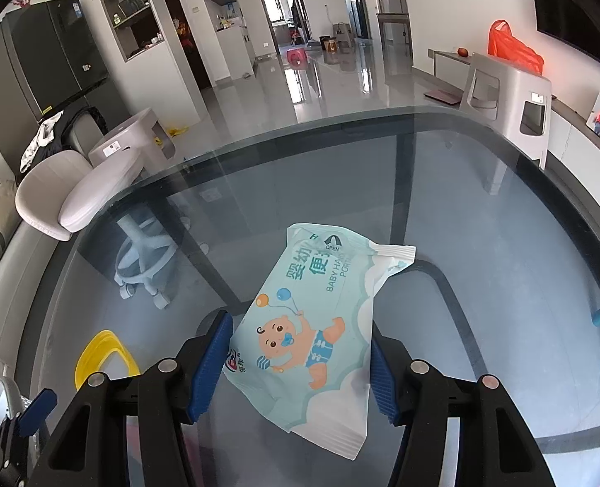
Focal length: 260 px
(1) How far off is point (303, 257) from point (137, 305) (centimeters)? Roughly is fine.
Solution: 20 cm
(2) Depth comparison between point (405, 170) and point (425, 259): which is farther?
Solution: point (405, 170)
(3) How do point (303, 257) and point (137, 305) compare, which is closer to the camera?
Solution: point (303, 257)
(4) Is point (308, 448) more than 20 cm from where the picture was taken? (Y/N)
Solution: N
